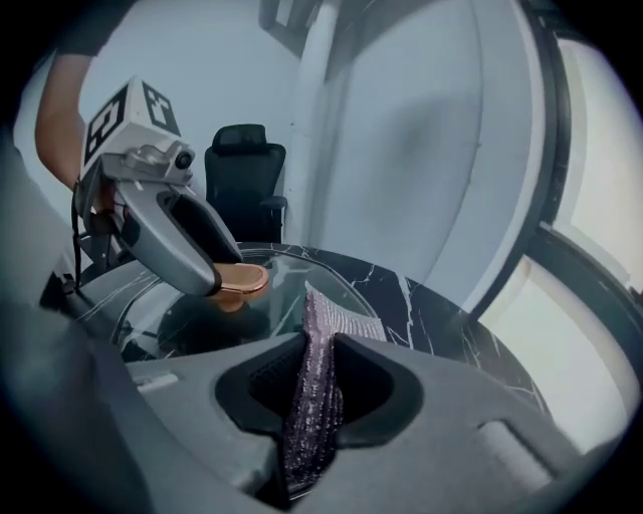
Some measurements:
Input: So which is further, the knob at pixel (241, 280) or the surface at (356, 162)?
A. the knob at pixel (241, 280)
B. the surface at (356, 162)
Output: B.
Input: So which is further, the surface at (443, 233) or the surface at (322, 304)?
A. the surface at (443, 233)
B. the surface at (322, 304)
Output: A.
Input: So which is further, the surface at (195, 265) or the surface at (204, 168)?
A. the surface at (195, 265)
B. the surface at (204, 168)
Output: B.
